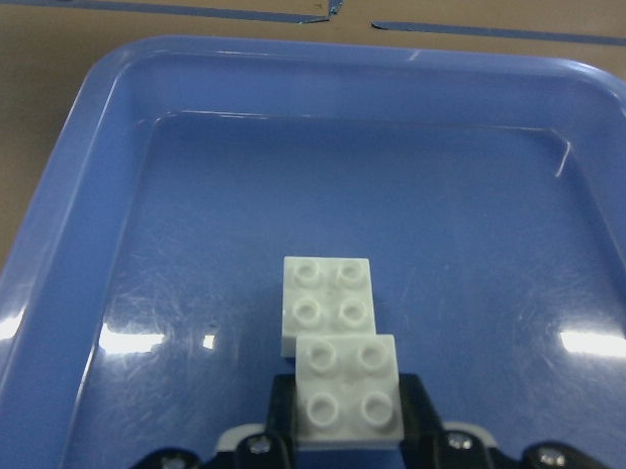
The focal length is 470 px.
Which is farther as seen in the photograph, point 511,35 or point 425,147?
point 511,35

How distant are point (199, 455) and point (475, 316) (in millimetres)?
114

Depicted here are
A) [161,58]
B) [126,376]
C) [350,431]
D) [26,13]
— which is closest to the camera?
[350,431]

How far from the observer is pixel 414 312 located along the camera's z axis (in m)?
0.187

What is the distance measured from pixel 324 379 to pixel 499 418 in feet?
0.226

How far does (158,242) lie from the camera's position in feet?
0.654

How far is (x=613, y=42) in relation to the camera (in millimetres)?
314

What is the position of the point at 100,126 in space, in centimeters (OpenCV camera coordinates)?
(-9.1, -4.6, 20.2)

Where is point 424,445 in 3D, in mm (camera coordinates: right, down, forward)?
(28, 54, 120)

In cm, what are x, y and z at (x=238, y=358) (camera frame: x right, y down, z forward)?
(-2.7, 4.5, 17.2)

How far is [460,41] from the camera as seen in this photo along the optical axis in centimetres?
30.3

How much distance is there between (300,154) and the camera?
23.4 cm

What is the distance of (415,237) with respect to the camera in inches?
8.21

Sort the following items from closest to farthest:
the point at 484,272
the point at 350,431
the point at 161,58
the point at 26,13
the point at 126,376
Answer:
1. the point at 350,431
2. the point at 126,376
3. the point at 484,272
4. the point at 161,58
5. the point at 26,13

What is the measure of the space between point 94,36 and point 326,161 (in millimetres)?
168

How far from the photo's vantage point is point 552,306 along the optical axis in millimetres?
192

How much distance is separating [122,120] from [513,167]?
0.192 m

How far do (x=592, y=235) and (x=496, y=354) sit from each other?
82 millimetres

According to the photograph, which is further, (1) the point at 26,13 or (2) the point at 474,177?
(1) the point at 26,13

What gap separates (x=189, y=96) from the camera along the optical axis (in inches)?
9.46

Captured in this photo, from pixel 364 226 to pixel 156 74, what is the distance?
0.127 meters

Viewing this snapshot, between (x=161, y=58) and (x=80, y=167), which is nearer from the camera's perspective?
(x=80, y=167)

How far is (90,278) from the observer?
0.599ft
